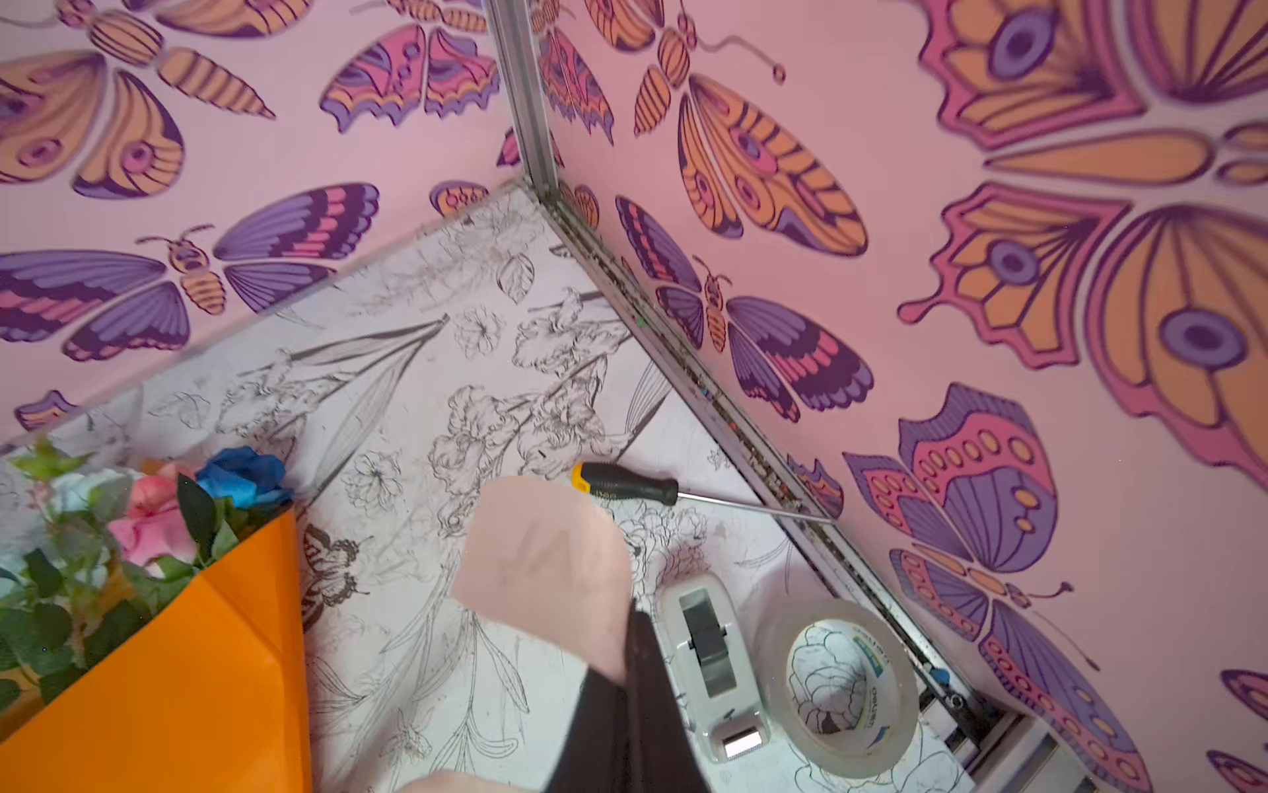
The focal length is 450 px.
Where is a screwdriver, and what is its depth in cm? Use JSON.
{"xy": [605, 480], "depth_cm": 39.5}
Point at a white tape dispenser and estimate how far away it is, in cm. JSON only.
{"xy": [710, 665], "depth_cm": 32.5}
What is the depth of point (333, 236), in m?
0.534
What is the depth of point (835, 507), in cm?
43.1
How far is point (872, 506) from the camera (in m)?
0.377
